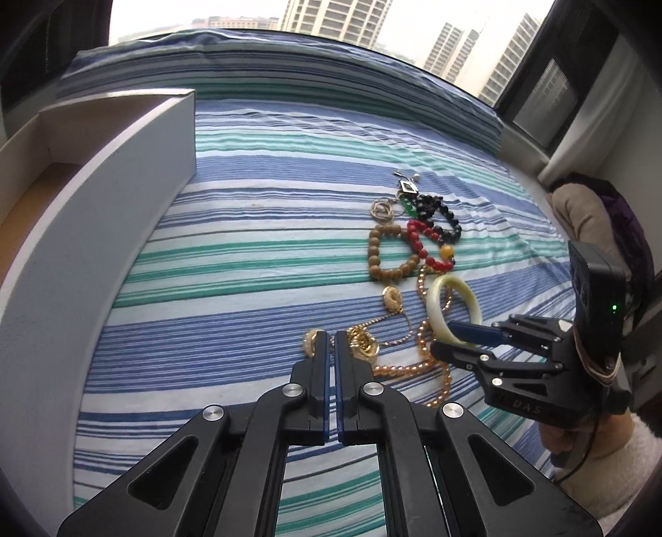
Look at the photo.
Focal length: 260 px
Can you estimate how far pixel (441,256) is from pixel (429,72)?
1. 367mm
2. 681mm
2

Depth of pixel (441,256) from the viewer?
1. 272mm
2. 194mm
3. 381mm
1

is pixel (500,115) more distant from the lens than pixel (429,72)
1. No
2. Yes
2

